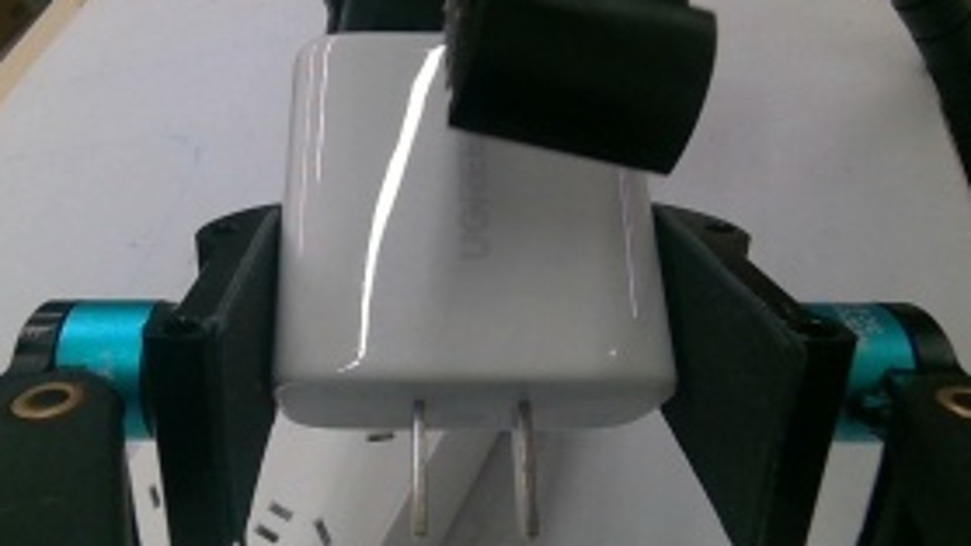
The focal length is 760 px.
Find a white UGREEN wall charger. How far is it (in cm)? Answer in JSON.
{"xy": [471, 290], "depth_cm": 8.3}
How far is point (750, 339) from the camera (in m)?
0.072
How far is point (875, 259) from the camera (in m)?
0.218
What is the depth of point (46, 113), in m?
0.463
